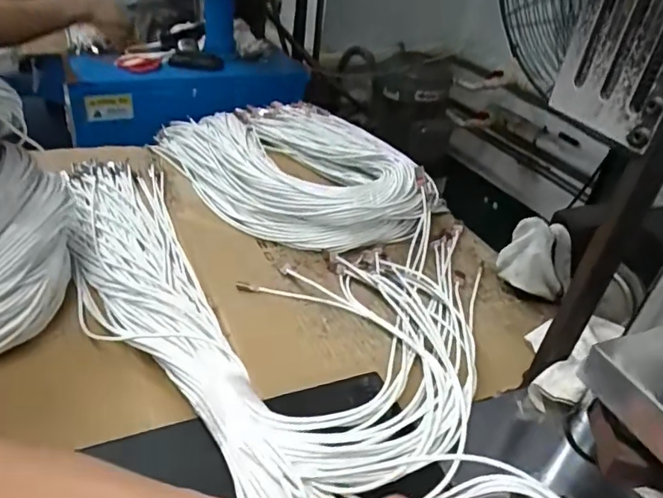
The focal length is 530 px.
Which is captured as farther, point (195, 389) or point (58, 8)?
point (58, 8)

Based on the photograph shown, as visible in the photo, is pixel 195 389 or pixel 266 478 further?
pixel 195 389

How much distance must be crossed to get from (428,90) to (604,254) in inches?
51.28

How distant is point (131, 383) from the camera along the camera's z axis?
17.84 inches

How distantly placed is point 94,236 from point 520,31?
86.7 cm

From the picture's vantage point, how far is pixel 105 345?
1.592ft

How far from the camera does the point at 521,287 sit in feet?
1.958

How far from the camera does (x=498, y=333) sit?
556 mm

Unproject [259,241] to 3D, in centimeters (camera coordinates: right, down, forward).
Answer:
(-9.2, -1.0, 67.4)

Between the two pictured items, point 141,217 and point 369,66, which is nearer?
point 141,217

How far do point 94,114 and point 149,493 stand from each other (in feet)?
3.197

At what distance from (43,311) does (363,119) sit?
1.463m

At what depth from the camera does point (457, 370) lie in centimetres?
47.9

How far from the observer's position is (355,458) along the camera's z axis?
36.2 cm

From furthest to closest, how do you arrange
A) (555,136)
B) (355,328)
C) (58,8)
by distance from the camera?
1. (555,136)
2. (58,8)
3. (355,328)

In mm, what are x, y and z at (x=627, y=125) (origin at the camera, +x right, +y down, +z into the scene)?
(194, -81, 360)

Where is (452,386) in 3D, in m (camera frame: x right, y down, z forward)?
(0.103, 0.117, 0.460)

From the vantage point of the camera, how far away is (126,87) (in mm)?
1089

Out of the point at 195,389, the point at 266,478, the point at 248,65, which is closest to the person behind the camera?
the point at 266,478

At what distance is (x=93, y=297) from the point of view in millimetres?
555

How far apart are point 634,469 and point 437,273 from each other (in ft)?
1.285

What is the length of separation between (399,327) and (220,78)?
2.659ft

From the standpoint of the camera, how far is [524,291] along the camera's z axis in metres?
0.611
